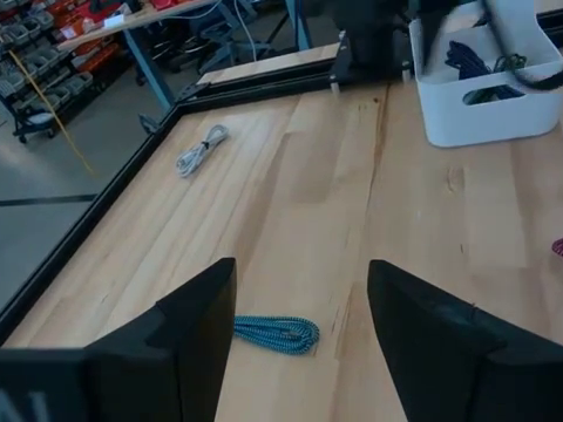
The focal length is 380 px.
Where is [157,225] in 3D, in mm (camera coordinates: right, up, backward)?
(-162, -19, -494)

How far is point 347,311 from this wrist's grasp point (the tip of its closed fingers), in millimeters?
219

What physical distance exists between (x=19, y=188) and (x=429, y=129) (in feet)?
11.849

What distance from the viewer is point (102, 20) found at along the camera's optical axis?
253.9 cm

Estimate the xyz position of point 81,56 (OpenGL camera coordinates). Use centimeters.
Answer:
(-232.0, 178.8, -433.5)

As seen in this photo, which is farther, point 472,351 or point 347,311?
point 347,311

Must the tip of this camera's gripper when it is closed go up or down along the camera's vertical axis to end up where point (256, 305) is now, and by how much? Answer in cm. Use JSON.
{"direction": "down", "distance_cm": 6.6}

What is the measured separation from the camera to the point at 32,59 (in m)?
3.735

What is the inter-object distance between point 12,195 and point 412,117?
11.501 ft

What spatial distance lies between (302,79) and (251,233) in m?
0.336

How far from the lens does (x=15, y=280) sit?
6.992ft

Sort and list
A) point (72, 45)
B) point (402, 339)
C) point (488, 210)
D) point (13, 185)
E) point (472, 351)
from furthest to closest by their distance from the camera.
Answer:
point (13, 185)
point (72, 45)
point (488, 210)
point (402, 339)
point (472, 351)

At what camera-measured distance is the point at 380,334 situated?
97 mm

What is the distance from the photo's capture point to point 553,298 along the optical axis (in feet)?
0.888

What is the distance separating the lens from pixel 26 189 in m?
3.061

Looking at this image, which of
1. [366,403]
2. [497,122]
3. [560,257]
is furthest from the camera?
[497,122]

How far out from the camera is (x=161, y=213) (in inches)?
20.11

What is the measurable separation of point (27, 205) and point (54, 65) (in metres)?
1.965

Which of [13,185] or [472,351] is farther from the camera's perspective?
[13,185]

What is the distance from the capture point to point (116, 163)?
9.393 feet

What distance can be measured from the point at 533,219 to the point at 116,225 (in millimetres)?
490

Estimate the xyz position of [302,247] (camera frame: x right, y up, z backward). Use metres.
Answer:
(0.020, -0.037, -0.384)

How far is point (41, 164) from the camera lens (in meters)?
3.352

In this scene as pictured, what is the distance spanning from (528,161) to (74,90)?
15.147 ft

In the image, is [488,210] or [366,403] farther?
[488,210]

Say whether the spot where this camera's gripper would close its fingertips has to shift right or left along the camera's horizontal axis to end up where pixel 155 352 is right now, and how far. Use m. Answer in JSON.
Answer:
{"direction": "left", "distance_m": 0.027}

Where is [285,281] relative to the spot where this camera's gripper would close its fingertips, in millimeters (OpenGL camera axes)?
(-4, -47, -248)
